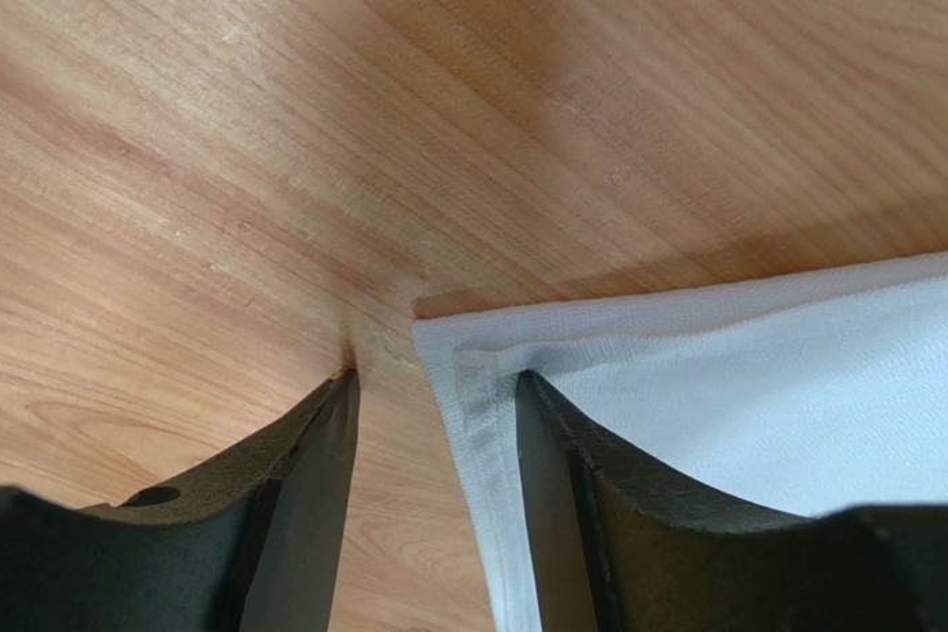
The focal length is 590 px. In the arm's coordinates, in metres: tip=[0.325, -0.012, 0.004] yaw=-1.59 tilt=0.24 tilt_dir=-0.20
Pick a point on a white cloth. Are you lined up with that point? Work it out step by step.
White cloth: at (808, 386)
Spot straight below the gripper: (436, 383)
Gap right in the picture ~ 0.096 m
Gap up in the picture ~ 0.001 m
Picture right, in the arm's axes = (cos(yaw), sin(yaw)) = (cos(-1.59), sin(-1.59)) = (-0.019, -1.000)
Picture up, in the arm's axes = (-sin(yaw), cos(yaw)) = (1.000, -0.019)
Move = gap right * picture right + gap up * picture up = 0.096 * (-0.019, -1.000) + 0.001 * (1.000, -0.019) = (-0.001, -0.096) m
New position = tip + move = (0.325, -0.012) + (-0.001, -0.096) = (0.324, -0.108) m
Length of the move = sqrt((-0.001)**2 + (-0.096)**2) = 0.096 m
Lined up (within 0.02 m)? 0.096 >= 0.02, so no
